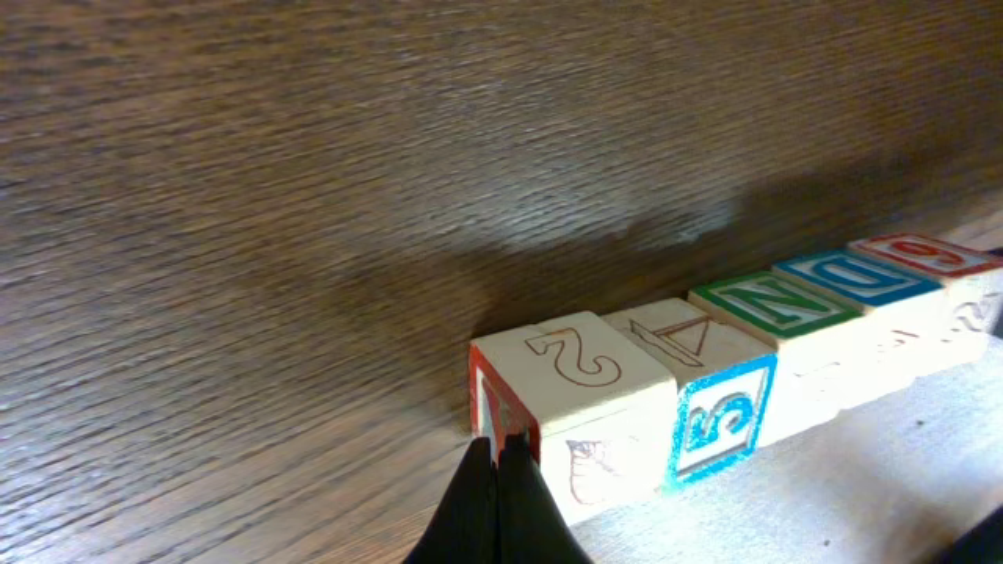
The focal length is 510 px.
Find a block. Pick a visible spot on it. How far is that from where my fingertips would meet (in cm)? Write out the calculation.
Where the fingertips would meet: at (497, 463), depth ≈ 9.5 cm
Block: at (723, 365), depth ≈ 10.6 cm
Forward = object depth − fingertip depth = 10.6 − 9.5 = 1.1 cm
Right of the fingertips ≈ 4.7 cm
Down from the fingertips ≈ -1.6 cm
Total distance = √(forward² + right² + down²) = √(1.1² + 4.7² + (-1.6)²) = 5.1 cm
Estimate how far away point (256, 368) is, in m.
0.09
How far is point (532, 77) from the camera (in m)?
0.09
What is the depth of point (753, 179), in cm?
12.8
